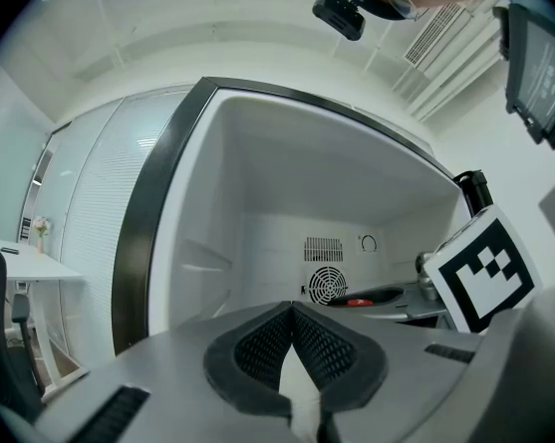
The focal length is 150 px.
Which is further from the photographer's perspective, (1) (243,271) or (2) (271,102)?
(1) (243,271)

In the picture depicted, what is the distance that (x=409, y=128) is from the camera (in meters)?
1.115

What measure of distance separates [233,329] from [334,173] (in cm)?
17.7

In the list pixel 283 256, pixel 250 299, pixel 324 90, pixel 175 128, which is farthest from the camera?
pixel 324 90

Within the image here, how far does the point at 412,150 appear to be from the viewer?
0.405 feet

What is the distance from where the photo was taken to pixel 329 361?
0.062 m

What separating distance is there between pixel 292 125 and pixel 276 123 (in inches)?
0.52

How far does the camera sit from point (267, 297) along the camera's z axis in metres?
0.240

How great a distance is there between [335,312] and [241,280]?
7.52 inches

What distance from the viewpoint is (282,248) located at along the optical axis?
0.886 ft

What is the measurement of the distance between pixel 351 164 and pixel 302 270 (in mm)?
195

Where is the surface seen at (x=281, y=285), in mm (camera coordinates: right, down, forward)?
(6, 112, 250)

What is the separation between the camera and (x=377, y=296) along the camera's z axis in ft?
0.496

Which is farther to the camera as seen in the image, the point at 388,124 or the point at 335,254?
the point at 388,124

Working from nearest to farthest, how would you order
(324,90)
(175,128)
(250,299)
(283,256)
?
(175,128)
(250,299)
(283,256)
(324,90)

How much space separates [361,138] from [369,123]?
19 millimetres

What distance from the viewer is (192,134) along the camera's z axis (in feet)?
0.256

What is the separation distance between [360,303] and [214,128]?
0.223 m

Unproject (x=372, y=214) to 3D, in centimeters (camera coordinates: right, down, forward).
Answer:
(18.5, -1.4, 26.2)

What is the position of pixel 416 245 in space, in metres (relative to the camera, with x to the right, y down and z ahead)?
(0.285, 0.049, 0.235)

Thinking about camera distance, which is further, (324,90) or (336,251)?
(324,90)

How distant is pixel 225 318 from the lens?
8.1 cm

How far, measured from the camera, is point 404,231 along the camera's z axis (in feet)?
0.879
